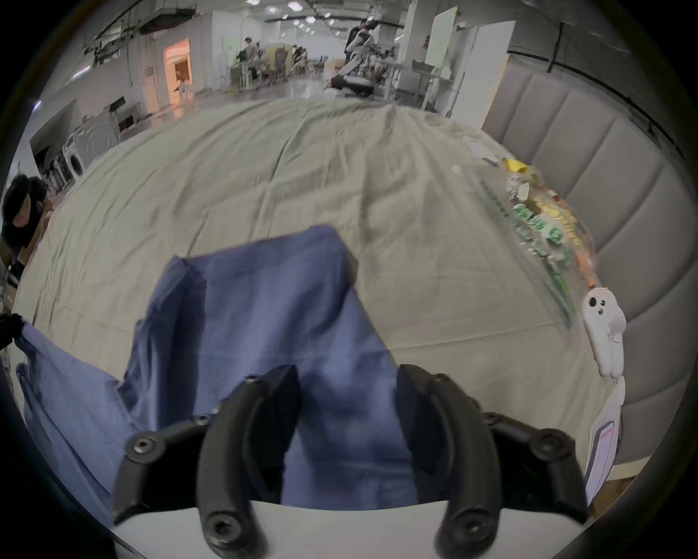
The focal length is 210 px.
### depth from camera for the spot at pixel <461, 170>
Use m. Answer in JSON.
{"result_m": 0.283}

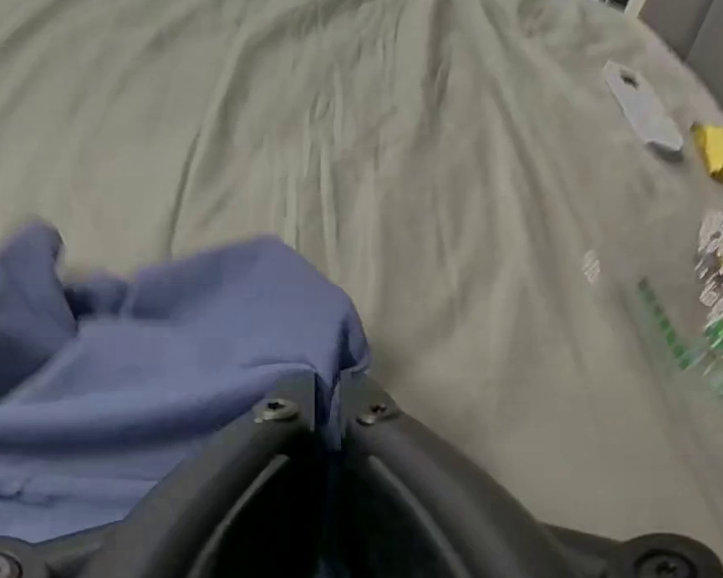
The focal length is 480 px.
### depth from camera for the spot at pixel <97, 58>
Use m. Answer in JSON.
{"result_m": 0.310}

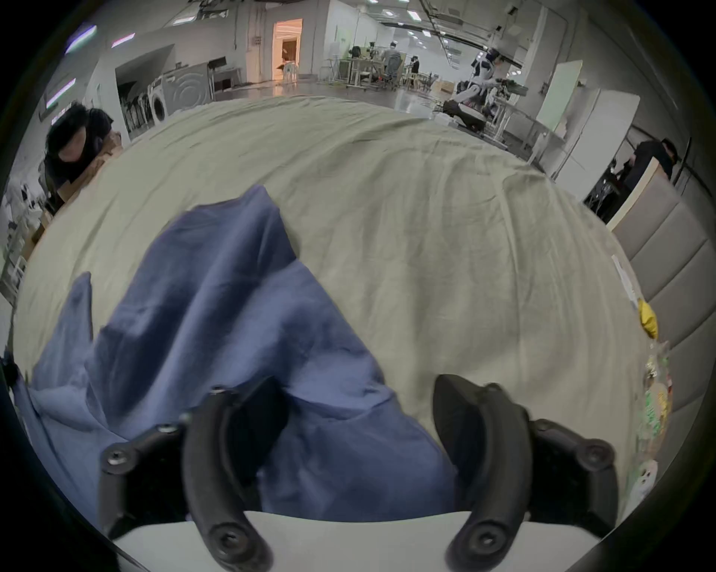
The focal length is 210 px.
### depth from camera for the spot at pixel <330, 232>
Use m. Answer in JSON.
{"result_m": 0.148}

